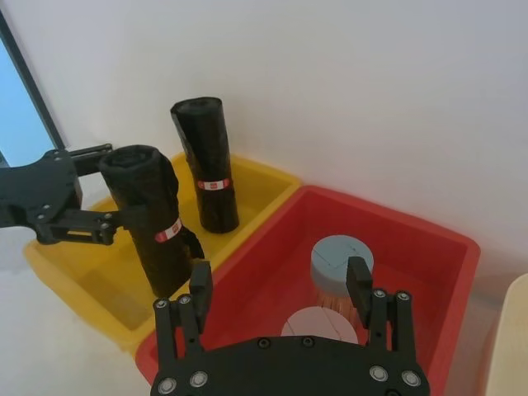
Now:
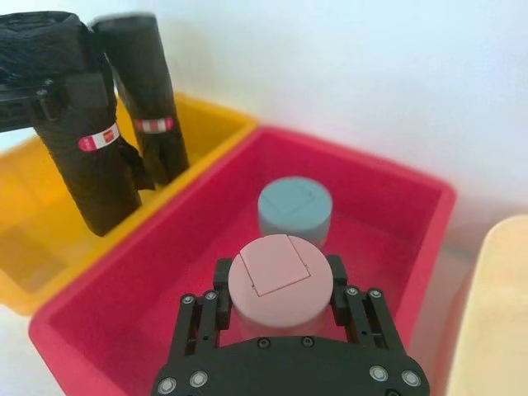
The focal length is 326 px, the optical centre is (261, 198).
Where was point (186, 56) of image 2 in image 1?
[240, 125]
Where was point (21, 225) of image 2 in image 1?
[97, 268]
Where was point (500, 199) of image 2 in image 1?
[521, 253]
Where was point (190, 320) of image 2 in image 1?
on the gripper
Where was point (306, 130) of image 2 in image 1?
[344, 189]
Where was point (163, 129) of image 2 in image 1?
[221, 187]
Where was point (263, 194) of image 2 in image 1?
[314, 249]
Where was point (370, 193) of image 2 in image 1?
[402, 245]
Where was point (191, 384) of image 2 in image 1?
on the gripper
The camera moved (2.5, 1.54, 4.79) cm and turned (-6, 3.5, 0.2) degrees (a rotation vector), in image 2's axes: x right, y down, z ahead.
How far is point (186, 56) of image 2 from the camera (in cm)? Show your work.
Same point in image 1: (240, 125)
Lens distortion: small
Without the rotation = (240, 125) rotated by (6, -3.5, -0.2) degrees = (219, 88)
Shift in x = 219 − 186 = 33 px
Pixels from centre = 219 − 261 = -42 px
Depth = (focal length × move right − pixels from centre × move ahead) / shift = (326 × 2.5 − (-42) × 4.79) / 33 = (815 − (-201.18)) / 33 = 1016.18 / 33 = 30.8 cm
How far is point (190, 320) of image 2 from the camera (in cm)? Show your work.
Same point in image 1: it moves with the camera, so can't triangulate
Estimated depth ≈ 12.8 cm
